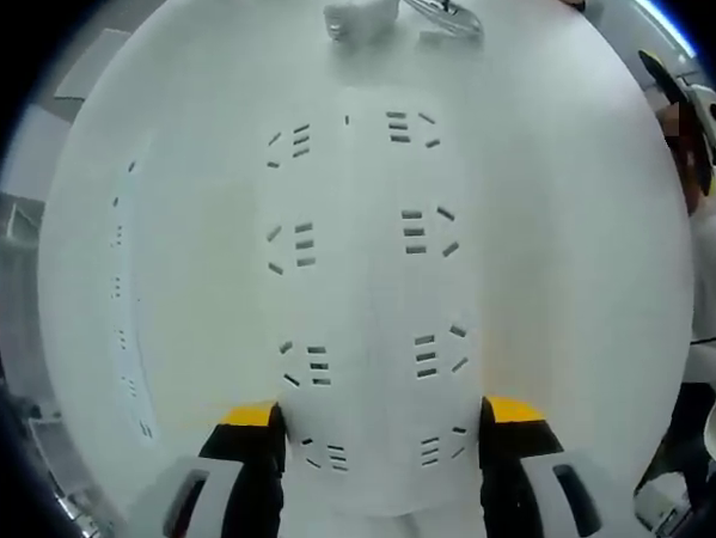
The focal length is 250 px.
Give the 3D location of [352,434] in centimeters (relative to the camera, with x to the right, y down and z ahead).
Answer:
(-0.3, 6.8, 8.8)

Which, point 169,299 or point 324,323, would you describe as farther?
point 169,299

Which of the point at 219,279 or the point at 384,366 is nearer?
the point at 384,366

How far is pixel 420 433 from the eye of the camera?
0.277ft

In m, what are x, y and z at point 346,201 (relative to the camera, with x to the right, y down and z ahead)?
(-0.005, -0.025, 0.092)

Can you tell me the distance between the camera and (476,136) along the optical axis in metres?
0.122

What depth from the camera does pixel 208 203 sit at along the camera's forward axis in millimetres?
122

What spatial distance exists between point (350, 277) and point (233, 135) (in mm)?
113

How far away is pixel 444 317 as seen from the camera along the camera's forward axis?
89 millimetres

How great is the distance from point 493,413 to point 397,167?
103mm

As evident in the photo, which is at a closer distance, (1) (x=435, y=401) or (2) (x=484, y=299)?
(1) (x=435, y=401)

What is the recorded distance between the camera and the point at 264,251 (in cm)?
10.0

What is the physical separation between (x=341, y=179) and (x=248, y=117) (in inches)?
3.43

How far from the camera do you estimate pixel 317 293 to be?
93mm

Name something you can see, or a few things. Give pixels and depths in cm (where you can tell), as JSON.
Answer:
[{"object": "coiled cable", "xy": [439, 10]}, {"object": "white charger", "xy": [362, 12]}, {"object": "white bench", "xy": [544, 129], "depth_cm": 12.0}, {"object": "white power strip", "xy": [365, 273], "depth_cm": 9.1}]

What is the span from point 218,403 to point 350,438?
0.083m

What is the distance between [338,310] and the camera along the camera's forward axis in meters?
0.092

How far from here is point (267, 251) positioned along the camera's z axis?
3.92 inches
